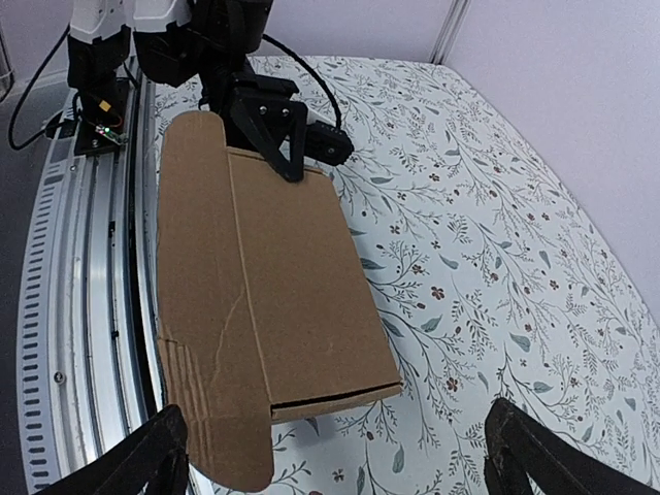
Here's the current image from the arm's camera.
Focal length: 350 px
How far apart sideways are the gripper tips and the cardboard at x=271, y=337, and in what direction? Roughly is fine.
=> 31 millimeters to the left
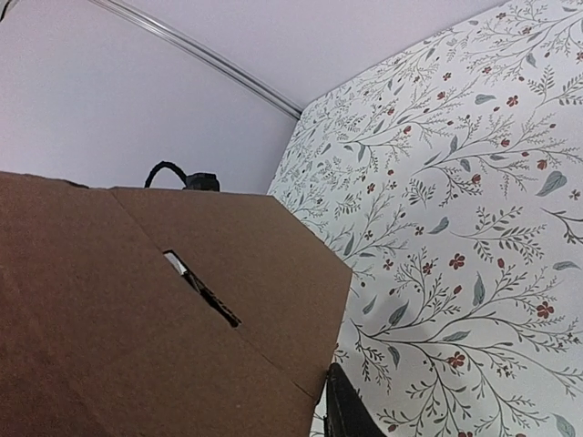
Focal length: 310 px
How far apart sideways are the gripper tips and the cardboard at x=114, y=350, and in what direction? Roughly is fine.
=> 37 millimeters to the left
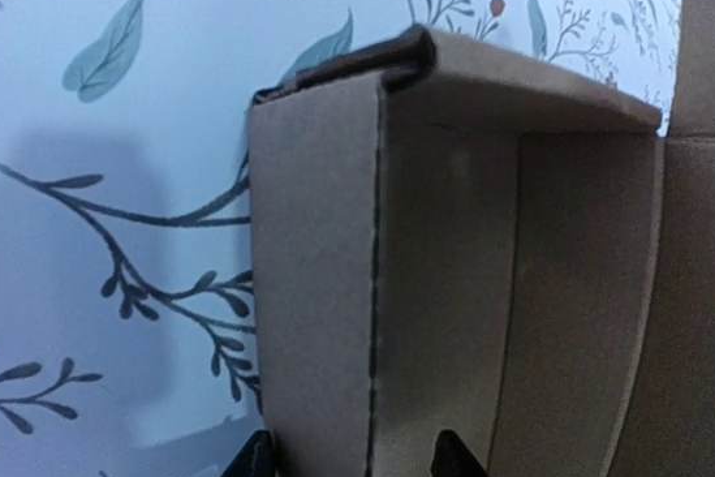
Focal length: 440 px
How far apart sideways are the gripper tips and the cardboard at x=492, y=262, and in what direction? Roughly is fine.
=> 42 millimeters to the right
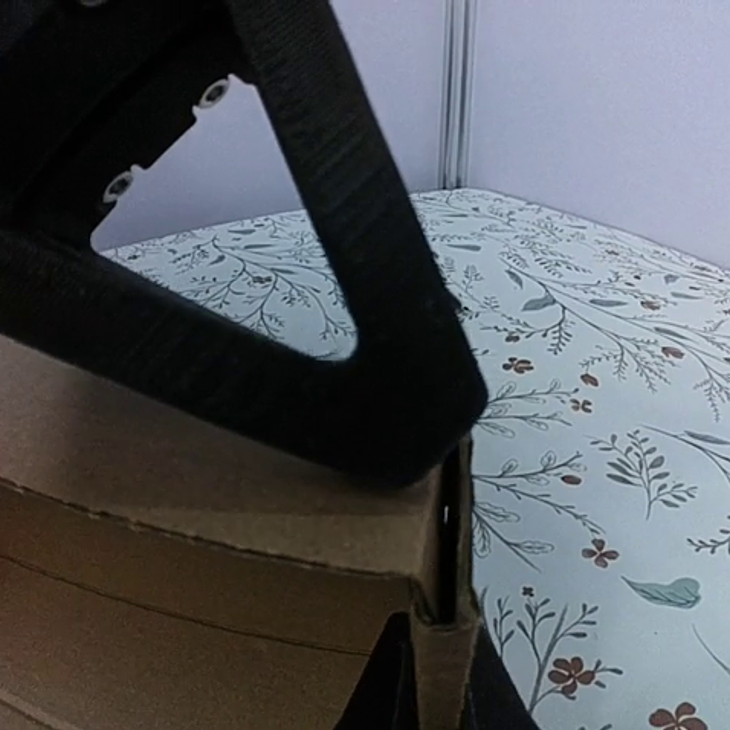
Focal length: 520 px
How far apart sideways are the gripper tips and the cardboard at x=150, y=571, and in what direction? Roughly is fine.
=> 80 millimeters to the left
